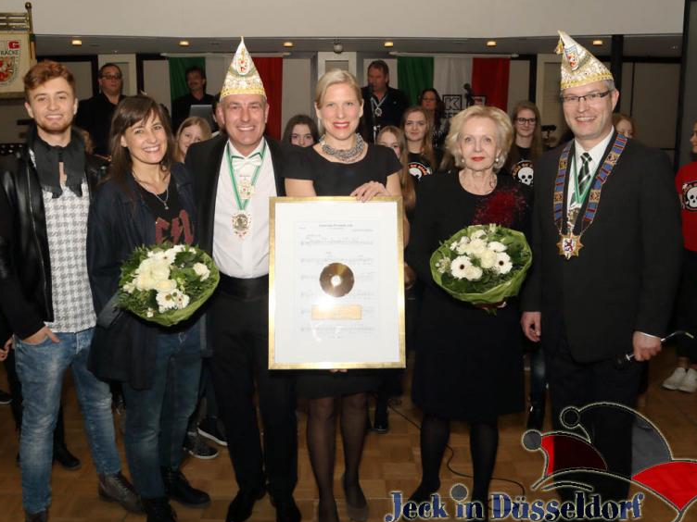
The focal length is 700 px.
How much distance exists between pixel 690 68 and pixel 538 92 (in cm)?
427

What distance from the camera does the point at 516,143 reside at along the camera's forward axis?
462 centimetres

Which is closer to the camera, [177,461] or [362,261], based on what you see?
[362,261]

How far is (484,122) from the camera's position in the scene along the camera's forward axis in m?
2.80

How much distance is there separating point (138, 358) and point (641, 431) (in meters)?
2.94

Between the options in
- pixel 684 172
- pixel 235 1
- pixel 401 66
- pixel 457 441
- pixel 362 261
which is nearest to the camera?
pixel 362 261

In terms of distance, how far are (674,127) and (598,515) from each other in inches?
389

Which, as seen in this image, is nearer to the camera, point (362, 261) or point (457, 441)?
point (362, 261)

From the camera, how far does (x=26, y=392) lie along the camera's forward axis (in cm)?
276

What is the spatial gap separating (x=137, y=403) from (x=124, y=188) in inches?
34.2

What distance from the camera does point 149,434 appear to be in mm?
2865

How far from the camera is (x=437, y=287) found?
113 inches

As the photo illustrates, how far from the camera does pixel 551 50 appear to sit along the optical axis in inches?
375

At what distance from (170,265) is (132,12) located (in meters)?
5.91

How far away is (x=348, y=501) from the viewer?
125 inches

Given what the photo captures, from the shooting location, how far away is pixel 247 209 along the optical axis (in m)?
2.81

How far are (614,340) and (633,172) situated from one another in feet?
2.09

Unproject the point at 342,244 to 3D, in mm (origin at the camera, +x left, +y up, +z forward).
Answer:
(23, 60, 2611)

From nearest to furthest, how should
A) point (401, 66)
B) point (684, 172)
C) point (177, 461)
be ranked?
point (177, 461) → point (684, 172) → point (401, 66)

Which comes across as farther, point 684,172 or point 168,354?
point 684,172

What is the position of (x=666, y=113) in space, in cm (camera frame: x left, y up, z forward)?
(-508, 236, 1130)

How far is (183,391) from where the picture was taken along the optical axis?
301 cm

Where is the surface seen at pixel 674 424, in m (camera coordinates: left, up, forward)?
(-1.96, -0.98, 4.25)
